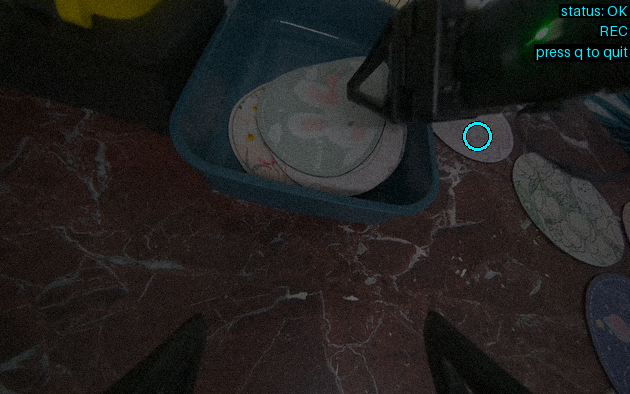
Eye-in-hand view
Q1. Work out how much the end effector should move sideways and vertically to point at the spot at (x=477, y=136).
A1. Move 11 in to the right and 0 in up to align with the spot at (x=477, y=136).

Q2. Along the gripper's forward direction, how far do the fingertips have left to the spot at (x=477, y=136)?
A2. 12 in ahead.

